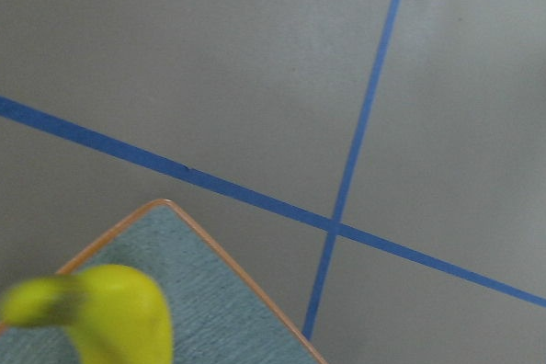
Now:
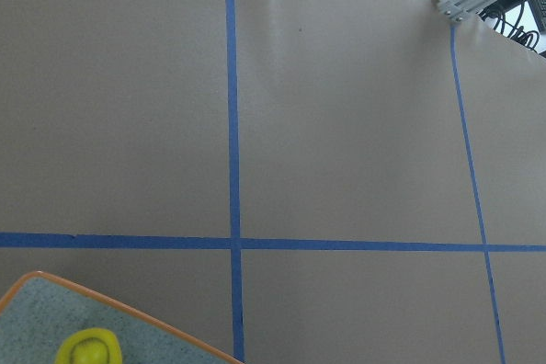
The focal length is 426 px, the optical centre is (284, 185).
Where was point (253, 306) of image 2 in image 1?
[330, 297]
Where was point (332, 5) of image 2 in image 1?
[497, 2]
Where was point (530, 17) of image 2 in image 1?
out of view
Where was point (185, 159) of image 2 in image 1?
[313, 122]
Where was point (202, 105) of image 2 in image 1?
[345, 69]
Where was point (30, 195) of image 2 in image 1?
[160, 111]
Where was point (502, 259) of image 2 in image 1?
out of view
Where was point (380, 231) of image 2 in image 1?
[468, 258]
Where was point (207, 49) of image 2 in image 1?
[367, 10]
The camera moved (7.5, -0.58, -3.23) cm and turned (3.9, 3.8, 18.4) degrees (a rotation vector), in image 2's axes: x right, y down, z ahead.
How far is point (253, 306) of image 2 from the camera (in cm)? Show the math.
Match in image 1: (330, 297)
Lens distortion: small
With the camera's turn undone = (330, 297) rotated by (-3.9, -3.8, -18.4) degrees = (341, 311)
Parallax in x = 341 - 253 = 88 px
Pixels from centre = 341 - 284 = 57 px
Depth = (focal length × move right - pixels from centre × move ahead) / parallax = (426 × 7.5 - 57 × (-3.23)) / 88 = (3195 - (-184.11)) / 88 = 3379.11 / 88 = 38.4 cm
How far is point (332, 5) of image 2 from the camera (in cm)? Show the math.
Match in image 1: (497, 2)
Lens distortion: small
With the camera's turn undone = (497, 2) rotated by (-3.9, -3.8, -18.4) degrees = (398, -11)
Parallax in x = 398 - 332 = 66 px
Pixels from centre = 398 - 284 = 114 px
Depth = (focal length × move right - pixels from centre × move ahead) / parallax = (426 × 7.5 - 114 × (-3.23)) / 66 = (3195 - (-368.22)) / 66 = 3563.22 / 66 = 54.0 cm
